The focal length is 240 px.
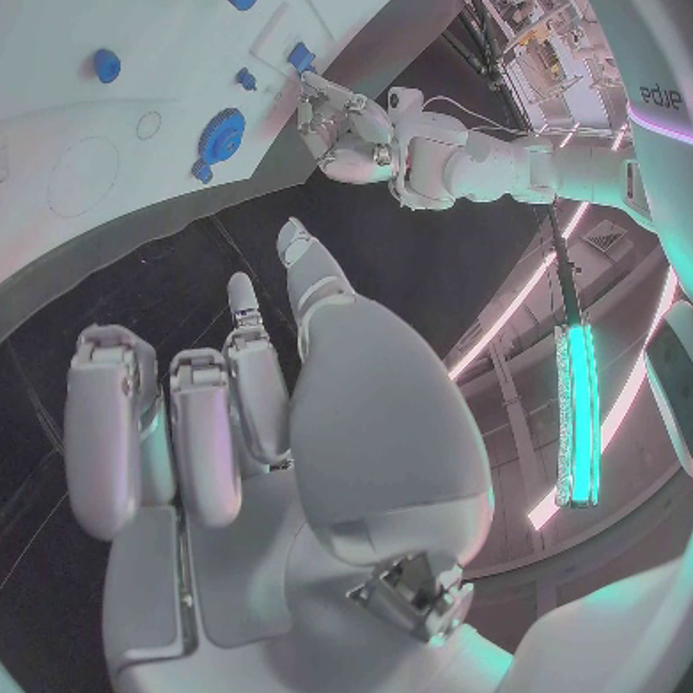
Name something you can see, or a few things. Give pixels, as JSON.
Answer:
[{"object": "board", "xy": [52, 98]}]

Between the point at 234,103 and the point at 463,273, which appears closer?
the point at 234,103

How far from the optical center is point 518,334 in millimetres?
2992

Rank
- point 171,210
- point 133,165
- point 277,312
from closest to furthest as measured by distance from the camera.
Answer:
point 133,165, point 171,210, point 277,312

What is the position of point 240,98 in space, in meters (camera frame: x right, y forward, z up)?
(-0.108, 0.186, 0.217)

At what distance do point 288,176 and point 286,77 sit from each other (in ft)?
1.192

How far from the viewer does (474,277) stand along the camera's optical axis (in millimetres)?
1246

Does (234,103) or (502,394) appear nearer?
(234,103)

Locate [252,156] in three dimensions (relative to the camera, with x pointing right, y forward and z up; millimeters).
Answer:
(-147, 320, 249)

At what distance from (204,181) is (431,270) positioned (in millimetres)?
1120

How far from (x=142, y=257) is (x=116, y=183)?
546mm

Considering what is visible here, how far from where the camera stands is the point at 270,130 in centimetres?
29.7

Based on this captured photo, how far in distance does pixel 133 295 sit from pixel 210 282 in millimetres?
268

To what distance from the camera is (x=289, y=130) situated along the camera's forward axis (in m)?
0.349

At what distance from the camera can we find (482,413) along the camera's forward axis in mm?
2465

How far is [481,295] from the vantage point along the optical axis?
1.297m

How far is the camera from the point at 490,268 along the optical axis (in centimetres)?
126.0

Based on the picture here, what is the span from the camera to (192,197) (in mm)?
261
